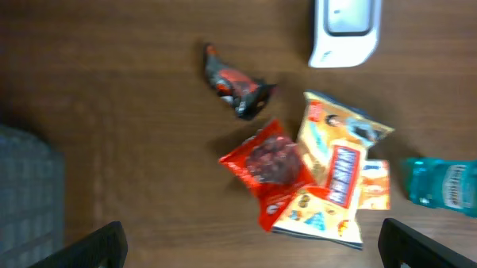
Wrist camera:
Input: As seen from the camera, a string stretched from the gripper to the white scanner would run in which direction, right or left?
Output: right
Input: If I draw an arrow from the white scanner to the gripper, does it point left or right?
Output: left
